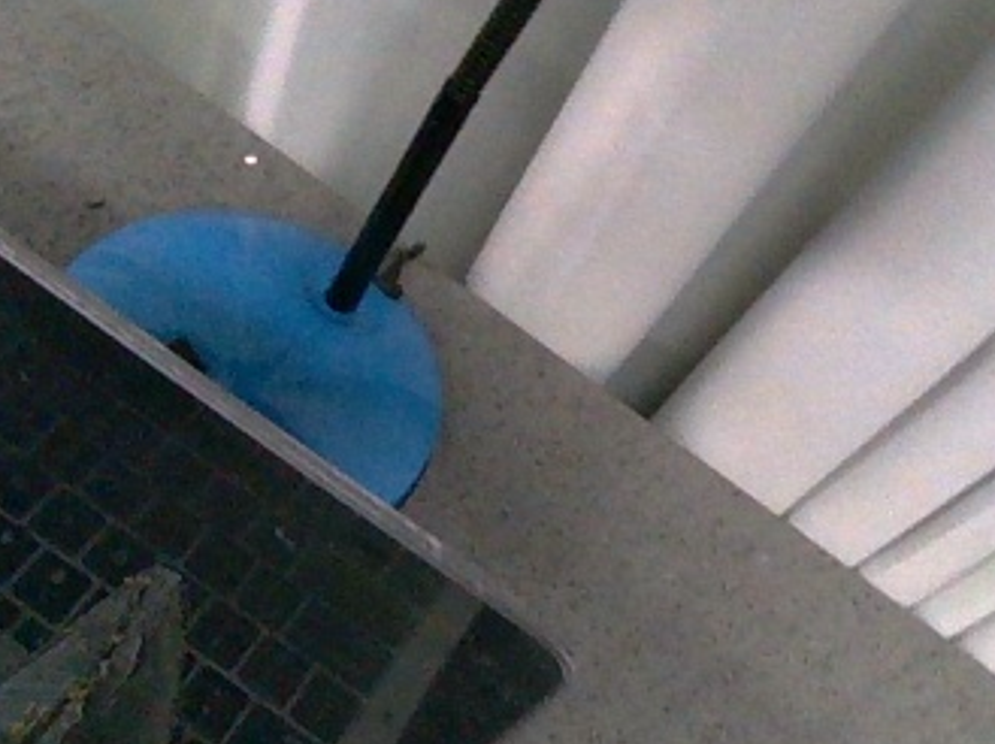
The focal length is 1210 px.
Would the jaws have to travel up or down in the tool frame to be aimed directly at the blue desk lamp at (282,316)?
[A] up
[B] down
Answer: B
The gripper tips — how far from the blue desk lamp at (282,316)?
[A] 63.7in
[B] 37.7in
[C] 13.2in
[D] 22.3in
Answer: C
